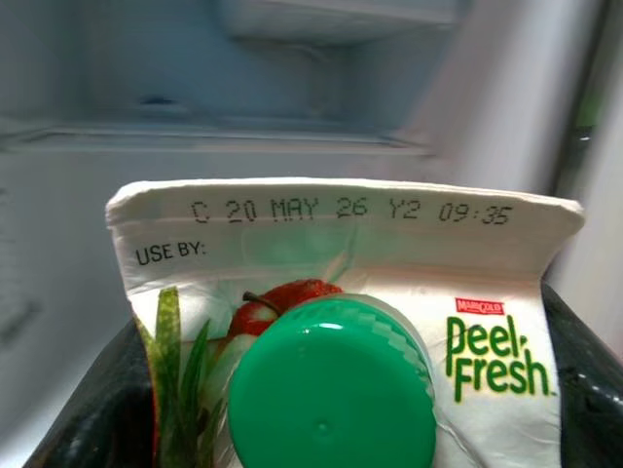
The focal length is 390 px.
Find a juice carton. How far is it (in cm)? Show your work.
Position in the image: (340, 322)
Edges: (136, 323), (545, 323)
Span in pixels = 545 - 136 = 409 px
Physical span: about 6.7 cm
Depth = focal length * physical span / span in pixels = 390 * 6.7 / 409 = 6.4 cm
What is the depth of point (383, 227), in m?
0.068
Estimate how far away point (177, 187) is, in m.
0.061
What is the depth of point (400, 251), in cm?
7.0
